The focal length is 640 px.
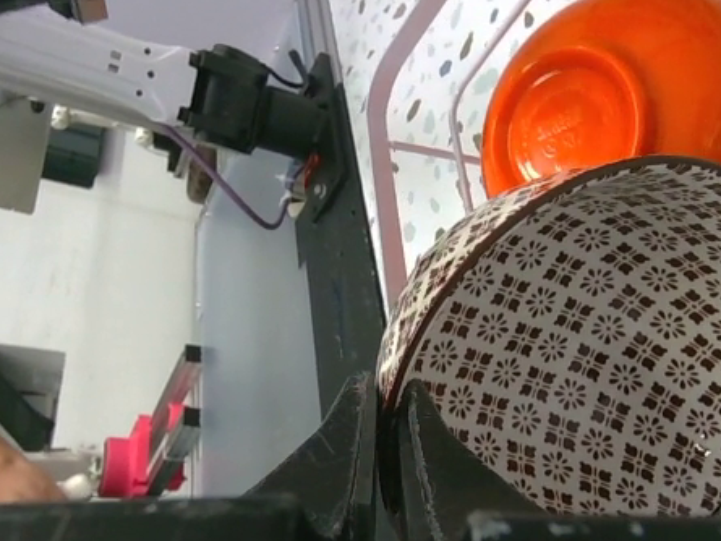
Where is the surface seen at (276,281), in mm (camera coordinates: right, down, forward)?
(-94, 13, 728)

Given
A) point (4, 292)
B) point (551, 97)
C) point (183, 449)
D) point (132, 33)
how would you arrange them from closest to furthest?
point (551, 97), point (132, 33), point (183, 449), point (4, 292)

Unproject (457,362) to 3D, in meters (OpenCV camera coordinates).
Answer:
(0.026, 0.025, 0.170)

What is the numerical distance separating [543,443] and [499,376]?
0.084 feet

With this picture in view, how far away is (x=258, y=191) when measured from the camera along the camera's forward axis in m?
0.860

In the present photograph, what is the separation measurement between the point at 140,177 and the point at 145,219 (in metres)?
0.256

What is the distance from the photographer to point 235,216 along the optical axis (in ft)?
3.182

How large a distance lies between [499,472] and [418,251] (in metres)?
0.287

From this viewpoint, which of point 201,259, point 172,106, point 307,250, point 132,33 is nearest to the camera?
point 172,106

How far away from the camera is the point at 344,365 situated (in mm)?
518

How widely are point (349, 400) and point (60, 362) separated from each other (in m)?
2.890

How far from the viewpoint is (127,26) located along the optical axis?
87.9cm

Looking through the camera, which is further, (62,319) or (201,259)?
(62,319)

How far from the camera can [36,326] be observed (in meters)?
2.735

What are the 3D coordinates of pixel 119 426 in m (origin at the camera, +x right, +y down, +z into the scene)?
(-1.001, 0.650, 2.653)

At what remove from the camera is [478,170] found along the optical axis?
405 millimetres

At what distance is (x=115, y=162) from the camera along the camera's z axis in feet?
10.917

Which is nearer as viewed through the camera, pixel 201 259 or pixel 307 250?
pixel 307 250

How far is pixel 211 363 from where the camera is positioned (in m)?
0.945

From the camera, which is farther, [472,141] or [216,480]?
[216,480]

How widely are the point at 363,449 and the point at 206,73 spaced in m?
0.536

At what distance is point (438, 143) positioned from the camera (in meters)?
0.459

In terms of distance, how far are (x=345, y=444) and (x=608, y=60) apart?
13.7 centimetres
